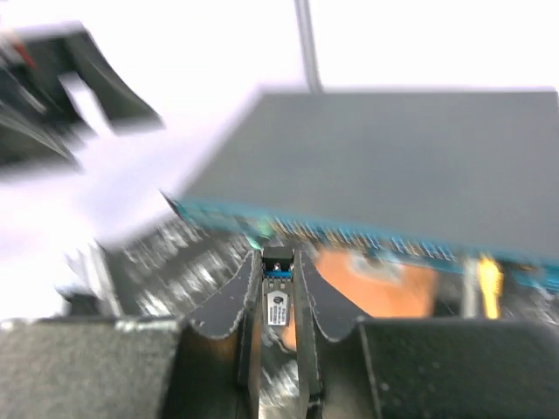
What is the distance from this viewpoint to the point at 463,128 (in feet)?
1.446

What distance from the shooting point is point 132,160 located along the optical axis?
32.13 inches

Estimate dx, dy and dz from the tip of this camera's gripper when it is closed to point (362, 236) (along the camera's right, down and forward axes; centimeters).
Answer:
(8.5, 0.4, 20.7)

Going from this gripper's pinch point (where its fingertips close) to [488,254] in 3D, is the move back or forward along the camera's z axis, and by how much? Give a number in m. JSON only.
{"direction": "forward", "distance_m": 0.159}

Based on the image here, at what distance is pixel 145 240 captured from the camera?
0.887m

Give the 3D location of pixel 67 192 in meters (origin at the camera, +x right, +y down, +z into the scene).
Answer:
(-0.493, -0.048, 0.777)

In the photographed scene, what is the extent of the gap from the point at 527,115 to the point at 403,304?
0.355 metres

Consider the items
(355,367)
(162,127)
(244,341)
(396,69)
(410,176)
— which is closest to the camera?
(355,367)

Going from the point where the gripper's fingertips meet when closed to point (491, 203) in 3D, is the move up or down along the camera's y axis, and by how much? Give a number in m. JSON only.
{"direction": "up", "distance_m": 0.029}

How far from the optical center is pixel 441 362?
0.031m

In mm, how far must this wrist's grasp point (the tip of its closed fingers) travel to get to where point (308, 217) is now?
245

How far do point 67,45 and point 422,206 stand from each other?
14.89 inches

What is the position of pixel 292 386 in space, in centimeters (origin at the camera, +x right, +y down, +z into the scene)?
(1.5, 29.0, 57.0)

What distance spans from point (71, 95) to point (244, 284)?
0.320m

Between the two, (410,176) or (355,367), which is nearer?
(355,367)

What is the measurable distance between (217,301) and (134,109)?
28.7cm

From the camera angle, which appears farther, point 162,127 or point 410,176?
point 162,127

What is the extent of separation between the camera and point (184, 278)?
77.4 cm

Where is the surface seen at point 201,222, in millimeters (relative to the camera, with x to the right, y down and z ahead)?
(-110, 12, 462)

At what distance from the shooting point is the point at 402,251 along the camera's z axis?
34.4 cm

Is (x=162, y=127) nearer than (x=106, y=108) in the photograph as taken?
No

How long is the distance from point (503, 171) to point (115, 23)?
709 mm

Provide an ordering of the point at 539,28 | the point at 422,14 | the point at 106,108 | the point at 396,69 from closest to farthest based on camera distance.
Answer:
the point at 106,108, the point at 539,28, the point at 422,14, the point at 396,69

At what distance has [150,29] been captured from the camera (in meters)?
0.691

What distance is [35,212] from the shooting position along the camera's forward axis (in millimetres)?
761

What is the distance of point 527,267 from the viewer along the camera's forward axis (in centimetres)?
29.7

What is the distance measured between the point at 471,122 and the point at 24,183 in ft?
2.767
